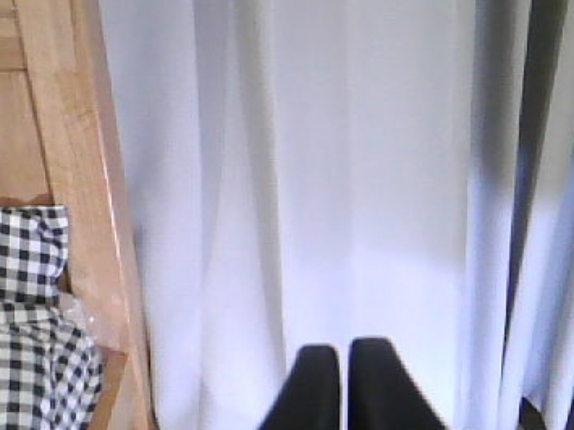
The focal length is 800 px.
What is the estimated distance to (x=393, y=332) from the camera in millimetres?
1025

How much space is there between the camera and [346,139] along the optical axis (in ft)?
3.046

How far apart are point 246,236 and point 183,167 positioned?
0.367ft

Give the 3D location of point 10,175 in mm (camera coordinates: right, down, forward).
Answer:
(-286, -41, 857)

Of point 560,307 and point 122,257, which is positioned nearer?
point 122,257

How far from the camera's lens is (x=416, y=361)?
1042mm

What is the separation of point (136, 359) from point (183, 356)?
0.067 metres

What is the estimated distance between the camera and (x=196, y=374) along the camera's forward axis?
40.36 inches

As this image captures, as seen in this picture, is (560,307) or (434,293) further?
(560,307)

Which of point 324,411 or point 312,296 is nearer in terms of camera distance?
point 324,411

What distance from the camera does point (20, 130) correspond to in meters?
0.829

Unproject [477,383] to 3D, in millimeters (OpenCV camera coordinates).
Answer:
(298, 264, 1241)

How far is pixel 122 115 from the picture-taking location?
0.926m

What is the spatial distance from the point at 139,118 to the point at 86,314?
8.99 inches

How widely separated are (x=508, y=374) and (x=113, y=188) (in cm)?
69.9

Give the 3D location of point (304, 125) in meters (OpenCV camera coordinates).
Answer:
(0.020, -0.100, 0.892)

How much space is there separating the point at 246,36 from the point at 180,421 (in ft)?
1.609

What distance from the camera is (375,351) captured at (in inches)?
4.44

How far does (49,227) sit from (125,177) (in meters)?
0.122

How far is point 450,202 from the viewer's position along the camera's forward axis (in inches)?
37.64

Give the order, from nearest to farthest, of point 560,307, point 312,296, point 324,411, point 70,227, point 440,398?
point 324,411
point 70,227
point 312,296
point 440,398
point 560,307

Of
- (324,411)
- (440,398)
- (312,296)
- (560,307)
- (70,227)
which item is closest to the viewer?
(324,411)

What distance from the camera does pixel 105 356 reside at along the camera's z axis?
940 mm
